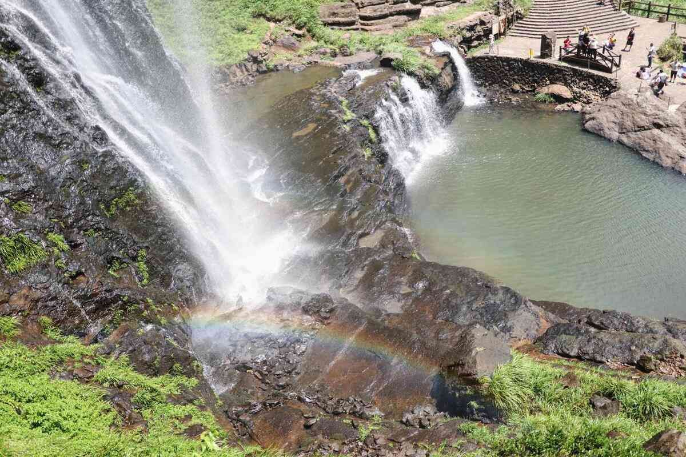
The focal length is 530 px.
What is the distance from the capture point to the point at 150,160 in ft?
50.0

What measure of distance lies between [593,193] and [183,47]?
73.4 feet

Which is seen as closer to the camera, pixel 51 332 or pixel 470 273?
pixel 51 332

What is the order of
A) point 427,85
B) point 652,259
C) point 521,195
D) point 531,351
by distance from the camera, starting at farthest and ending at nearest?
point 427,85 → point 521,195 → point 652,259 → point 531,351

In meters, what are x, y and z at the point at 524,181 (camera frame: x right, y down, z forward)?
(7.36, -1.91, 21.48)

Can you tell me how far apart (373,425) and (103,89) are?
40.7ft

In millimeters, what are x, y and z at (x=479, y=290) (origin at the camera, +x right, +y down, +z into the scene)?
(3517, 1593, 13617)

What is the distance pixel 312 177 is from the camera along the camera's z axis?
1900 centimetres

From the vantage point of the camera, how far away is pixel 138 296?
1138cm

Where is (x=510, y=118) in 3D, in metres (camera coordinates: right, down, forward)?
(8.64, -5.66, 27.28)

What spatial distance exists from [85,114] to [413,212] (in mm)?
11512

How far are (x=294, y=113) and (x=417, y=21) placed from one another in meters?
14.4

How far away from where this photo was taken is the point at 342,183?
61.3 ft

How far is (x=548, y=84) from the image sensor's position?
29.2 meters

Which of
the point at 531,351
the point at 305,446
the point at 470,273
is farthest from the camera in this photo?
the point at 470,273

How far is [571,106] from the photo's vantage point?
90.6 ft

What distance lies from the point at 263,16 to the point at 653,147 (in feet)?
75.1

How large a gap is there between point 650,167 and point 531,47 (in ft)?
41.8

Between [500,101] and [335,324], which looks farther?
[500,101]

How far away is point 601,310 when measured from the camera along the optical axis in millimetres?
14312

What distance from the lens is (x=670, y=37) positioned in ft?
91.3

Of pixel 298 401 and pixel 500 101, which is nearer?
pixel 298 401

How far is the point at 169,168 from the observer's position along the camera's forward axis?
51.8 ft
